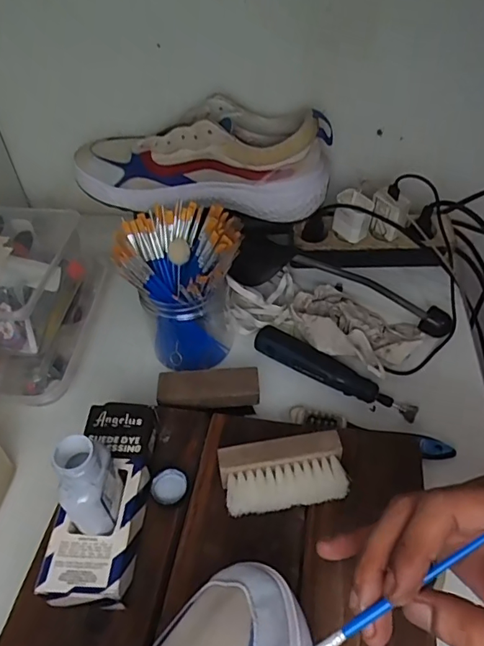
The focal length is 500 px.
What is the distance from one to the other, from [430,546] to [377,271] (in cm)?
44.8

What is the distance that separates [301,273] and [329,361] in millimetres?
153

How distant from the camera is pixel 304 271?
616 millimetres

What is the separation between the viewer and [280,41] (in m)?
0.573

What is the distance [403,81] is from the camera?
49.7 centimetres

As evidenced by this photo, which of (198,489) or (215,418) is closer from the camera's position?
(198,489)

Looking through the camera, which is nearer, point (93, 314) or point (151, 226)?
point (151, 226)

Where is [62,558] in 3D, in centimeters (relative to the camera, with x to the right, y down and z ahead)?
(-11.9, 15.6, 33.0)

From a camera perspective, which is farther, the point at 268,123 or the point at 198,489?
the point at 268,123

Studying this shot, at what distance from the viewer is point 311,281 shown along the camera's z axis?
0.615 m

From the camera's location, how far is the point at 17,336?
1.638 feet

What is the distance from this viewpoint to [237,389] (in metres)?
0.460

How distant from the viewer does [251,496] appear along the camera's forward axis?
372 mm

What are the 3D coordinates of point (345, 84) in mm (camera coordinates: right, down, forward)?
(118, -271, 565)

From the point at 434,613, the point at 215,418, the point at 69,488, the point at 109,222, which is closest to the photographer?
the point at 434,613

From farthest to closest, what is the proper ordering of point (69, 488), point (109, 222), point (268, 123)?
point (109, 222), point (268, 123), point (69, 488)

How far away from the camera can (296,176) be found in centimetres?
54.9

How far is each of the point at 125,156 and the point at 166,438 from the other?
1.054 ft

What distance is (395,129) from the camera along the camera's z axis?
603 millimetres

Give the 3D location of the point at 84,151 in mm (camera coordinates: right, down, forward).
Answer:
(-185, -201, 583)

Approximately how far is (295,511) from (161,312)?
0.216 meters

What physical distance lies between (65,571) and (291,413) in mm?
234

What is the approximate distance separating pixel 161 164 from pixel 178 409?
27.4cm
